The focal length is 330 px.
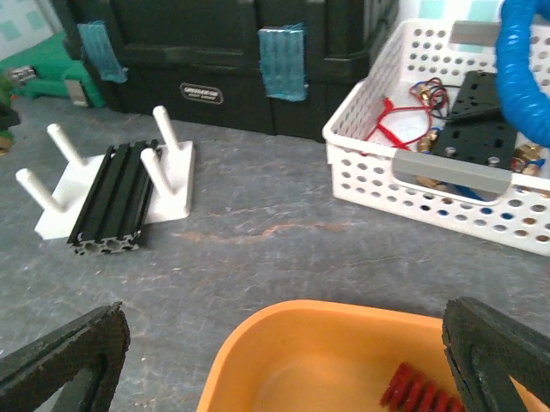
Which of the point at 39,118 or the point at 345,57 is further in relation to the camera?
the point at 39,118

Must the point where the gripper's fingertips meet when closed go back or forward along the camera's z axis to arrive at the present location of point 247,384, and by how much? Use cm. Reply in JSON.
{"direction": "forward", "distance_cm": 10.7}

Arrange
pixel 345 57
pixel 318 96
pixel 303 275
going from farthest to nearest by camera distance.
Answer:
1. pixel 318 96
2. pixel 345 57
3. pixel 303 275

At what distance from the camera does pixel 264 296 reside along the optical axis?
0.274 metres

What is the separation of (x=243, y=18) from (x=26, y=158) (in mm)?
362

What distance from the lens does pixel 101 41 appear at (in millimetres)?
401

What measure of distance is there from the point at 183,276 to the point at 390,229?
19.1 cm

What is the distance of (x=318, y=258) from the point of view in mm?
292

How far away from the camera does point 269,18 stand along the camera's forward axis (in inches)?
12.34

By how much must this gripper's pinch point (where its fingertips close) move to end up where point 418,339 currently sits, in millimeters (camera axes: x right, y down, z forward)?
(81, 43, 91)

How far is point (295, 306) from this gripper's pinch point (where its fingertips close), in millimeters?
102

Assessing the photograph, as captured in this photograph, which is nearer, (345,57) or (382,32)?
(345,57)

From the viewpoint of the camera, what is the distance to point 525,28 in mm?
293

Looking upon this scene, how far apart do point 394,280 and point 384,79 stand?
26.0cm

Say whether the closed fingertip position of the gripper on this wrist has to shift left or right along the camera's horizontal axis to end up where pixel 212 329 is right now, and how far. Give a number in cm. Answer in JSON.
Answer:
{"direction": "left", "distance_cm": 4.8}

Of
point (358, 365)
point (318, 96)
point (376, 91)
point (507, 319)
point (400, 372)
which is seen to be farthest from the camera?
point (376, 91)

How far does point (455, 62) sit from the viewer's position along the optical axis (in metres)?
0.437

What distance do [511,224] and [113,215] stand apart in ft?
1.118

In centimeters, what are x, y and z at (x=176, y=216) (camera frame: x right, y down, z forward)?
(-9.8, 1.3, 34.1)

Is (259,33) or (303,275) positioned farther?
(259,33)

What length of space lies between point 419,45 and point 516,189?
29.3 centimetres

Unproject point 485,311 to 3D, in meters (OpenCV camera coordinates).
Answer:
(0.051, 0.026, 0.080)

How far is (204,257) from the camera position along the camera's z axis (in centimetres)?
30.8

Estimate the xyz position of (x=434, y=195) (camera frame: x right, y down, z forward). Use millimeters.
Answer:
(133, -8, 272)

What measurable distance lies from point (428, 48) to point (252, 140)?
0.881 feet

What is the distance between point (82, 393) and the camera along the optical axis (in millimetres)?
83

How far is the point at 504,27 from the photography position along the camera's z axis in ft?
0.980
